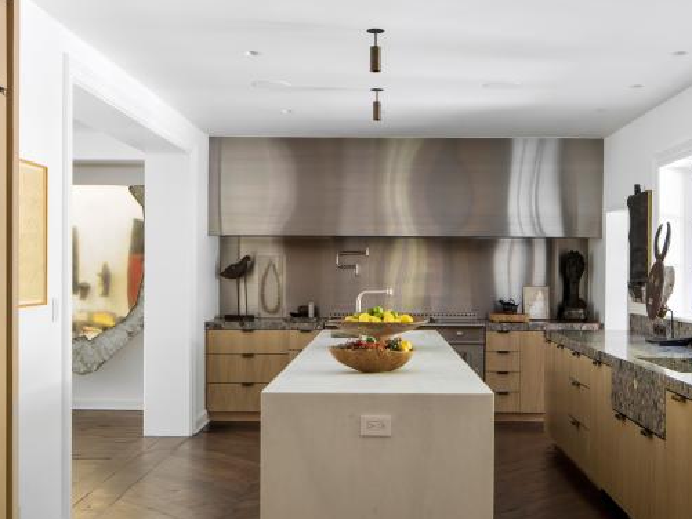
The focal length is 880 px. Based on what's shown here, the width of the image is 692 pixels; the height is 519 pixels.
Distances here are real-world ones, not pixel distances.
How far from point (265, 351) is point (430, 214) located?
1850mm

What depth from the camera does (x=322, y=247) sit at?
8112 mm

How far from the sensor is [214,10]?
384 cm

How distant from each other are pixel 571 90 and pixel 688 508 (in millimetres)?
2845

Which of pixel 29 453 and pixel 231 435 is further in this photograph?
pixel 231 435

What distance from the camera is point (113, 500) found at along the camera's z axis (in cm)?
508

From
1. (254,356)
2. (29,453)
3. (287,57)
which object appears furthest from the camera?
(254,356)

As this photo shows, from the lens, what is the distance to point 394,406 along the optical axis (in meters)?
3.15

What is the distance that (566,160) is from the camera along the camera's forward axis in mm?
7646

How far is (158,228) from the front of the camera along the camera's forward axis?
7028mm

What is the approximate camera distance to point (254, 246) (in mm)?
8081

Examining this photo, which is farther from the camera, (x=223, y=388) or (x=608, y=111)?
(x=223, y=388)

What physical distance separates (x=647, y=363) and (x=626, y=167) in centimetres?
285

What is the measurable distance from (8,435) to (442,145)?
5924 mm

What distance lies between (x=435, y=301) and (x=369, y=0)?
4734mm

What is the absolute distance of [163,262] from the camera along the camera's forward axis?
7036 millimetres

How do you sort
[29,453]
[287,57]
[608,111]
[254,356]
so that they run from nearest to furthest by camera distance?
[29,453] < [287,57] < [608,111] < [254,356]

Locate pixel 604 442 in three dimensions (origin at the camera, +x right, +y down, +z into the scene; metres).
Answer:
(1.45, 1.02, 4.91)

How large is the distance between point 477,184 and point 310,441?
489 centimetres

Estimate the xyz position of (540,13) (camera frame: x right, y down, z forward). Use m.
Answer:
(0.86, -1.09, 3.81)

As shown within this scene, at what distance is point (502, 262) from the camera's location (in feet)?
26.5

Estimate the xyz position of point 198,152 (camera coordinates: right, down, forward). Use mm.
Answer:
(-1220, -890, 7280)

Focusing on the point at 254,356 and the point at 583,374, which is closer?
the point at 583,374
